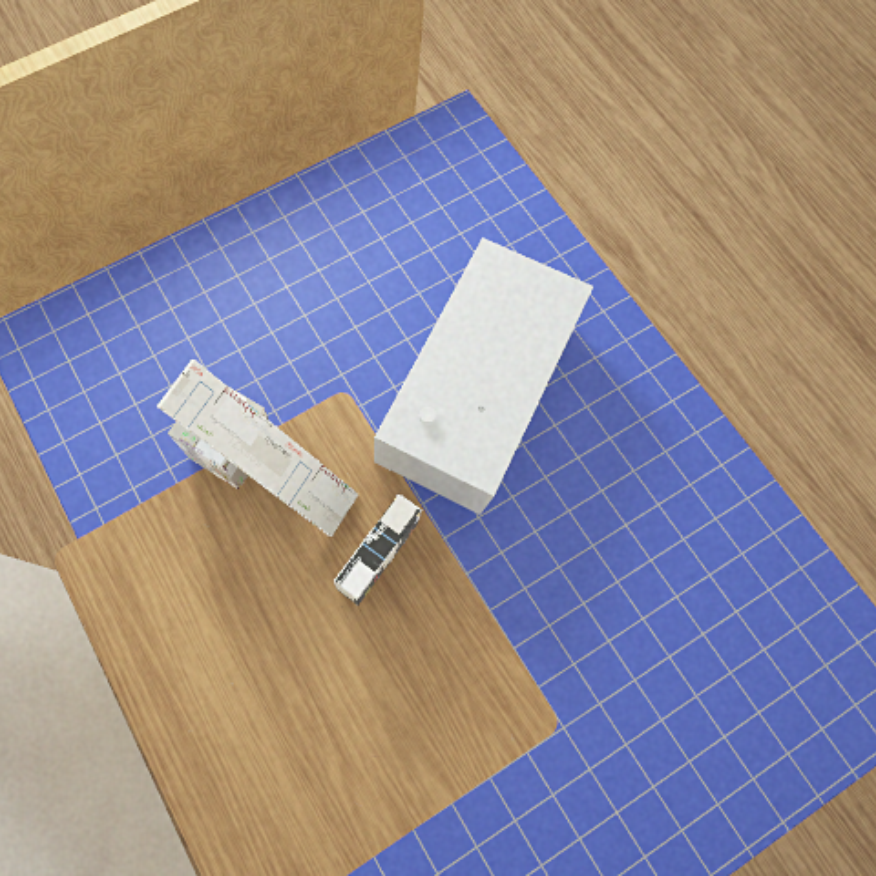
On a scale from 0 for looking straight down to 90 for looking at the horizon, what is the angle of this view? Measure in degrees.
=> 18 degrees
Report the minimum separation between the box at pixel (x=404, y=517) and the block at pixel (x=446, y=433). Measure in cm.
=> 3.2 cm
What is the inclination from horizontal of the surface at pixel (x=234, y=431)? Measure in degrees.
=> 40 degrees
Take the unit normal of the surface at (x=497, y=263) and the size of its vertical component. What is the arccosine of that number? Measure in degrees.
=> 0 degrees
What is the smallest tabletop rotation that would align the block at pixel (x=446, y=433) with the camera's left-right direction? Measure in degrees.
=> 64 degrees
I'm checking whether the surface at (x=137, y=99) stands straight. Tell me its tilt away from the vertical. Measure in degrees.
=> 0 degrees
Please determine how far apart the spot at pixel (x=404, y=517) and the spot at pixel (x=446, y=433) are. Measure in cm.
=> 7.9 cm
